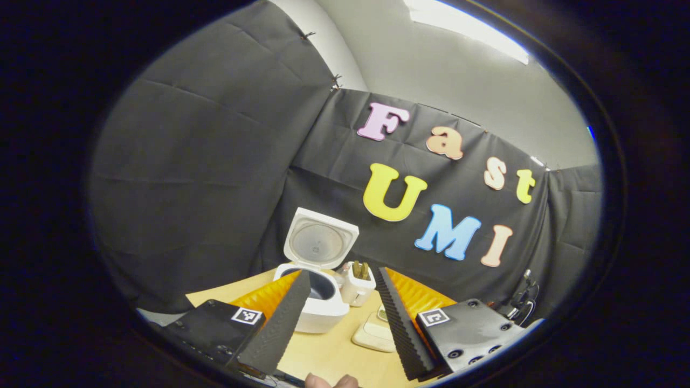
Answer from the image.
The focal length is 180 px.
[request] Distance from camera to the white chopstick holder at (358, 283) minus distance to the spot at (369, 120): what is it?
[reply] about -43.2 centimeters
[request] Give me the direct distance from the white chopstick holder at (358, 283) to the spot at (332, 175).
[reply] about 73.2 centimeters
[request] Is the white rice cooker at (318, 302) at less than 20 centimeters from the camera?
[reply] no
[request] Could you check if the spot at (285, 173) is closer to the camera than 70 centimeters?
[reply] no
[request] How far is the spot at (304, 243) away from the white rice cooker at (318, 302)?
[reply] about 27.4 centimeters
